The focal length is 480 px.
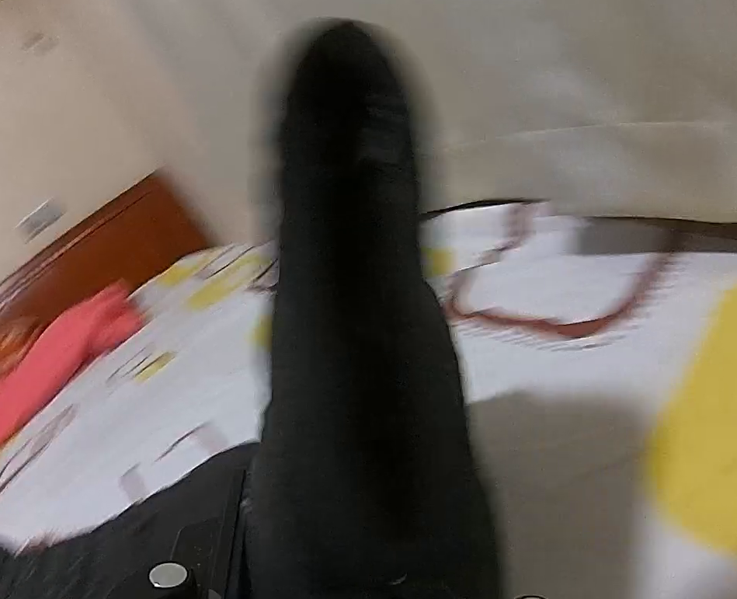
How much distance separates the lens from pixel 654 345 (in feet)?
0.98

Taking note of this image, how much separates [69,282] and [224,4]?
4.065ft

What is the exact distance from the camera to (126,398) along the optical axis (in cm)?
72.5

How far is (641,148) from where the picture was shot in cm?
30.1

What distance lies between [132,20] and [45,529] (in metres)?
0.96

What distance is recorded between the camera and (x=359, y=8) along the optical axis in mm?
441

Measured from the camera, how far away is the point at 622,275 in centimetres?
38.0

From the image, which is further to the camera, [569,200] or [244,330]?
[244,330]

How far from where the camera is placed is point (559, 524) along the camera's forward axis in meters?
0.23

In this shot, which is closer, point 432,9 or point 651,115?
point 651,115

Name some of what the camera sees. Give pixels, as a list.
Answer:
- black sleeve (349,325)

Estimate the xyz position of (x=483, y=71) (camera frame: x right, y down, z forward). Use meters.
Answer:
(0.111, -0.207, 0.392)

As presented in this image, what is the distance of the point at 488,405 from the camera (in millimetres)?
334

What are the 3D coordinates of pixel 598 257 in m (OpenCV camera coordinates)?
(0.219, -0.045, 0.416)

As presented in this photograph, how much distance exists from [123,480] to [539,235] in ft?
1.80

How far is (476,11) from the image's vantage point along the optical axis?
1.142ft

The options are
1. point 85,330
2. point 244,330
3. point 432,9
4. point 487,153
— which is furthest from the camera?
point 85,330

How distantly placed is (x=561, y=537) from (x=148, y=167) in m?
1.77
